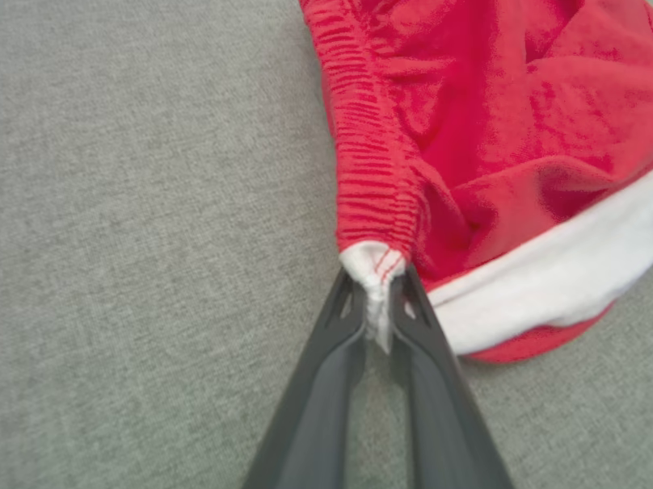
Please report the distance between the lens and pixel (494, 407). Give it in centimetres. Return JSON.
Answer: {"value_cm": 10.4}
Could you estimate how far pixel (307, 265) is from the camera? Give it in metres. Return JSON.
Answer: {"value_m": 0.120}
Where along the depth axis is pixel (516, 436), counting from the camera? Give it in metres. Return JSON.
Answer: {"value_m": 0.101}
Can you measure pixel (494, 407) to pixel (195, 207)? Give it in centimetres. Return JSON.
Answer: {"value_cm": 10.7}
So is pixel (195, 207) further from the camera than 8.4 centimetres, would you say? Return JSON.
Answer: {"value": true}
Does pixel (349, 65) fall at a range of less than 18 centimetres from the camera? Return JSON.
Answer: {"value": true}
